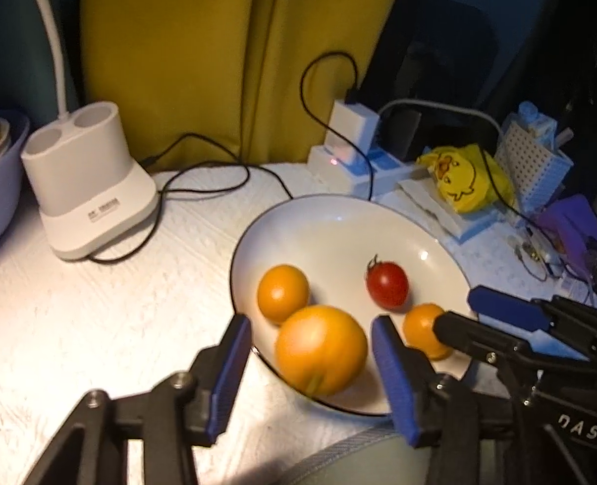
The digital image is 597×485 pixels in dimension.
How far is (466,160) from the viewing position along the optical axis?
0.286m

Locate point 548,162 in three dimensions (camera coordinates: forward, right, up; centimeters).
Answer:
(30.3, 34.2, 11.3)

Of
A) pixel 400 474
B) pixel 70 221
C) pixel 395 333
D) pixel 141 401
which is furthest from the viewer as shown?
pixel 70 221

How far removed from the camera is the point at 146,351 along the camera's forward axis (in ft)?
0.515

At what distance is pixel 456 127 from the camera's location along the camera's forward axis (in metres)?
0.337

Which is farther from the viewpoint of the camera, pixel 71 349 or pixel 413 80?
pixel 413 80

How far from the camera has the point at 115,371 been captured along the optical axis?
142 mm

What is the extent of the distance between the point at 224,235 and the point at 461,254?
9.06 inches

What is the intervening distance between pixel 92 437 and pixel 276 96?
0.284 m

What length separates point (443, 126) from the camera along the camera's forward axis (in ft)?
1.045

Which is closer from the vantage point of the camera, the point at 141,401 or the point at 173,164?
the point at 141,401

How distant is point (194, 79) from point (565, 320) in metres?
0.327

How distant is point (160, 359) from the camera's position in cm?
15.6

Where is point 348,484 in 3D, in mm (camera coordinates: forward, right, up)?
(124, 25, -130)

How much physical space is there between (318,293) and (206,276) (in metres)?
0.079

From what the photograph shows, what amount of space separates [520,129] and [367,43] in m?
0.280

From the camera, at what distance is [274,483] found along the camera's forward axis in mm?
119

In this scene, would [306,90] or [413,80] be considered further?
[413,80]

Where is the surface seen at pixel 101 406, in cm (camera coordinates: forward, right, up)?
(6.2, -5.5, -4.5)

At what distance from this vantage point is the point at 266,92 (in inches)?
10.18

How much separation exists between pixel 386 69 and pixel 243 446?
0.410m

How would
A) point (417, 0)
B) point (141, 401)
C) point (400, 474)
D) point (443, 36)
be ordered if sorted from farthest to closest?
1. point (443, 36)
2. point (417, 0)
3. point (400, 474)
4. point (141, 401)

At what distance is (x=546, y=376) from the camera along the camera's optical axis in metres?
0.087
